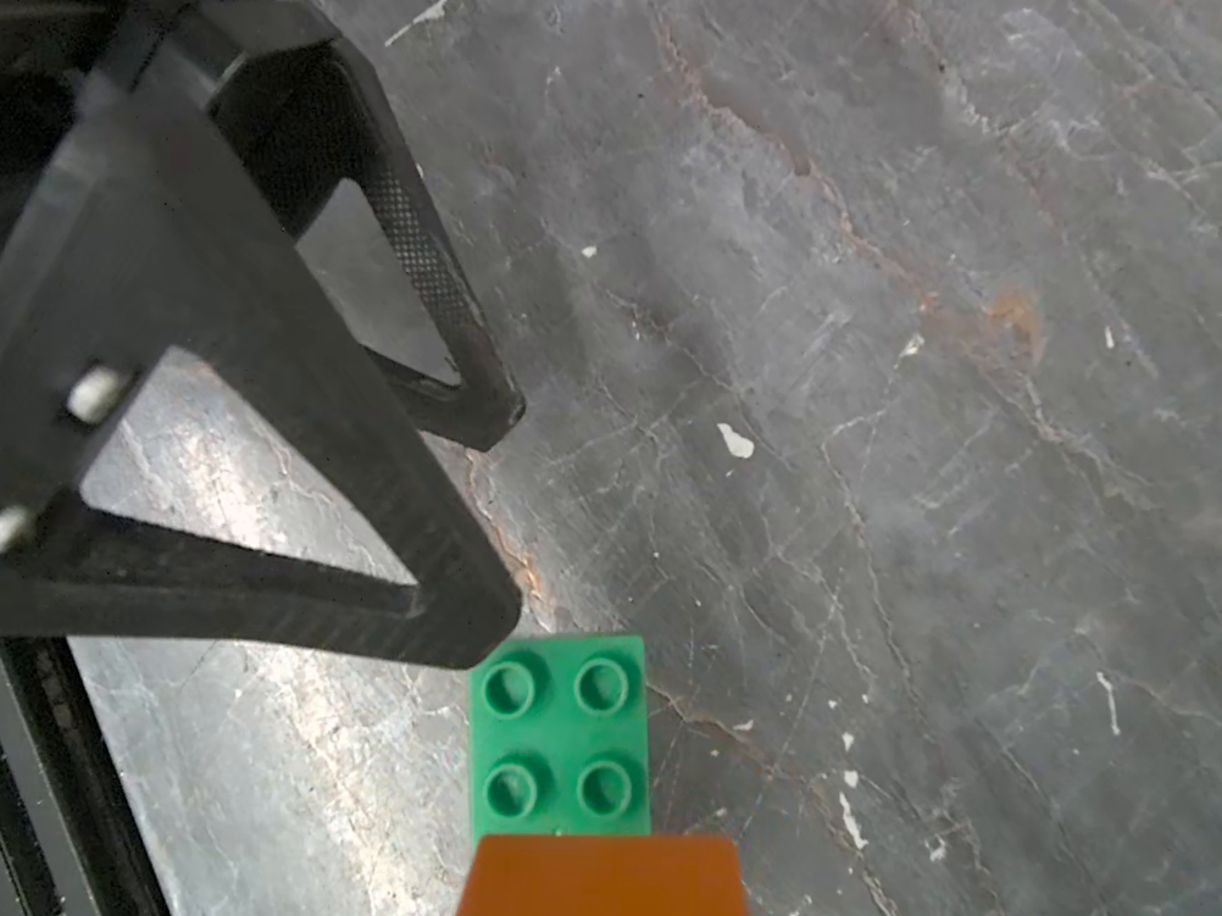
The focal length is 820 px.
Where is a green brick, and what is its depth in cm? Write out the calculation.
Location: (559, 689)
Edge pixels: (471, 738), (646, 734)
Apparent size = sqrt((646 - 471)^2 + (738 - 734)^2) = 175 px
True size ≈ 3.0 cm
Depth = focal length * true size / apparent size = 820 * 3.0 / 175 = 14.1 cm
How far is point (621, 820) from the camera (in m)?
0.140
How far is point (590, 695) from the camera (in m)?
0.143
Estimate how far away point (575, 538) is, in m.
0.223
